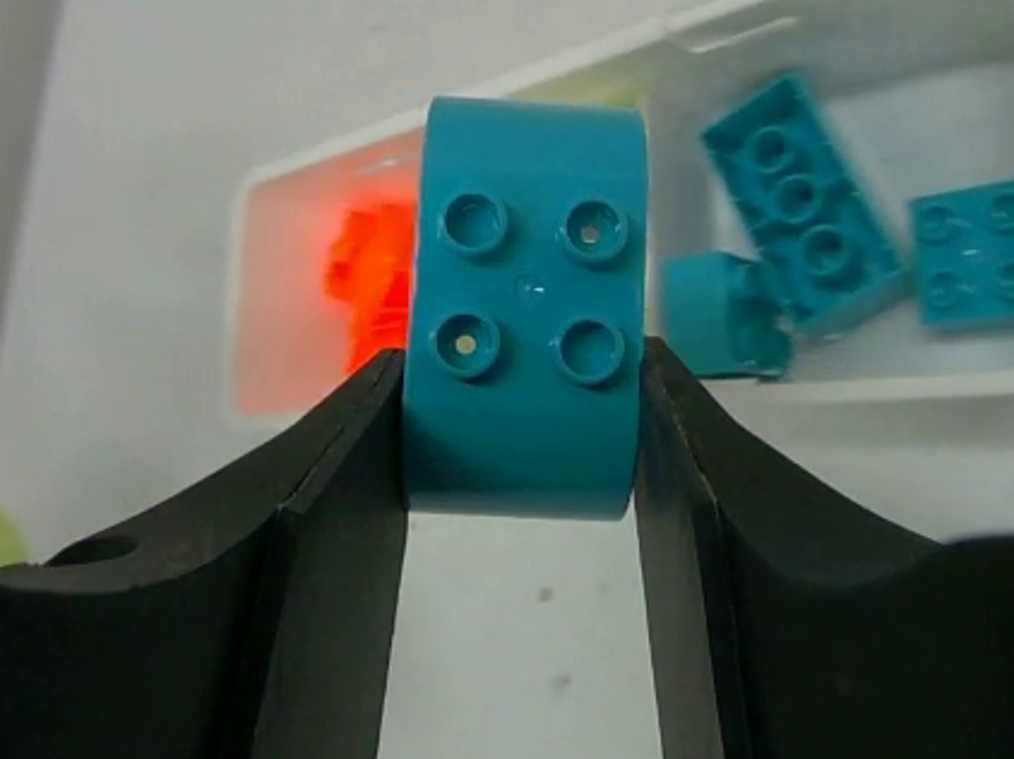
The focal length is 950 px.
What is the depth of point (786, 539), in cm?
7.3
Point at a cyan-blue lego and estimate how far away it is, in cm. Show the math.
Pixel: (534, 190)
Edges: (515, 515), (538, 105)
Span in the image = √((538 − 515)² + (515 − 105)²) = 411 px
Physical span ≈ 5.7 cm
Distance from the camera = focal length × physical span / span in the image = 950 × 5.7 / 411 = 13.2 cm
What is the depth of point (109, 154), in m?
0.60
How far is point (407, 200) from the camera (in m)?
0.36
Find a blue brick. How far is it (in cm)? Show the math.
Pixel: (832, 263)
Edges: (740, 105), (861, 320)
Span in the image = √((861 − 740)² + (320 − 105)²) = 247 px
Physical span ≈ 6.6 cm
Distance from the camera = focal length × physical span / span in the image = 950 × 6.6 / 247 = 25.4 cm
